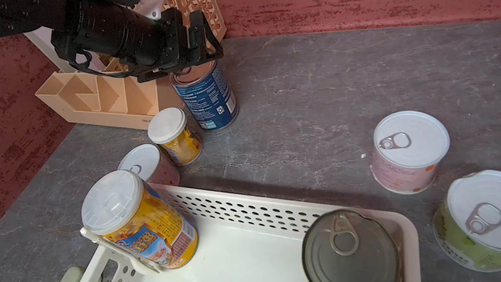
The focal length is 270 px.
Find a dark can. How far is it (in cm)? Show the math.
Pixel: (200, 84)
Edge pixels: (187, 107), (228, 85)
Span in pixels = √((228 − 187)² + (107 − 85)²) = 47 px
Real span ≈ 7.8 cm
Depth = focal length × real span / span in pixels = 270 × 7.8 / 47 = 44.8 cm
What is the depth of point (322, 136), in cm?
41.7
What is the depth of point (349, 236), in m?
0.220
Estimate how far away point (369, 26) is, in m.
0.550
